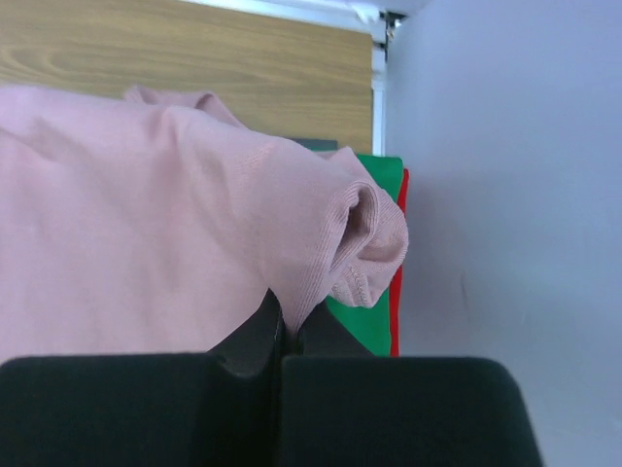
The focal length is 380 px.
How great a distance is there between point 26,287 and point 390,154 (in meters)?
0.323

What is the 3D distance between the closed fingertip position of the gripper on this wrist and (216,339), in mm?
55

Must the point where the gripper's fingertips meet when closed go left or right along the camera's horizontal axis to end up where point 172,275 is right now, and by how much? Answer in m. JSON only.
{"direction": "left", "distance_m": 0.066}

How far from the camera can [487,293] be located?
27.3 centimetres

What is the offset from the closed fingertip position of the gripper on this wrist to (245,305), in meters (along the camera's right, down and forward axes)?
(-0.024, 0.011, 0.018)

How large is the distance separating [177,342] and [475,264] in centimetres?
21.4

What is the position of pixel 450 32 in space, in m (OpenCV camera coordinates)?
(0.114, -0.169, 0.316)

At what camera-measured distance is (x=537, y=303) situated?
23.5 centimetres

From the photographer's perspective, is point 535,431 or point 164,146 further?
point 535,431

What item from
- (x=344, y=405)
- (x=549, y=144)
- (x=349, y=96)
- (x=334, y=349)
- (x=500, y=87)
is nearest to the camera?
(x=344, y=405)

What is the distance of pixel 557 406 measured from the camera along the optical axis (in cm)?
22.1

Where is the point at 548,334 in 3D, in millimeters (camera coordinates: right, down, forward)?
(141, 59, 227)

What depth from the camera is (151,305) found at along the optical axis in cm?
19.8

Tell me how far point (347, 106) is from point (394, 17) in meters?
0.112

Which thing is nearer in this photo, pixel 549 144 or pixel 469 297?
pixel 549 144

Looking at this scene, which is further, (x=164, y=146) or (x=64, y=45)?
(x=64, y=45)

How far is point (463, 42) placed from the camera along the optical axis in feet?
0.986

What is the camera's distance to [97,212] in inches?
8.17

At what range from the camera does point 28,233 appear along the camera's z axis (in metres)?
0.214

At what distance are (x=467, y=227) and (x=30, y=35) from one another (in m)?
0.348

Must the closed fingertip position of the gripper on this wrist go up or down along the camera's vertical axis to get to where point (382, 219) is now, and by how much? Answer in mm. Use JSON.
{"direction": "up", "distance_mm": 25}

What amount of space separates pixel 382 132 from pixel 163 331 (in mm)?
284

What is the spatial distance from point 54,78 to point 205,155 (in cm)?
19.4

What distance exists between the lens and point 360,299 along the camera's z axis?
13.5 cm

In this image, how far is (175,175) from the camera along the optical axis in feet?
0.627

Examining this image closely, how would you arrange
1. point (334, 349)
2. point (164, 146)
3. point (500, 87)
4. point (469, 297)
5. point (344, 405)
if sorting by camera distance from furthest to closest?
point (469, 297) > point (500, 87) > point (164, 146) > point (334, 349) > point (344, 405)

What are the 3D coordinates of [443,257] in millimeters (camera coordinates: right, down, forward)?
(108, 18, 318)
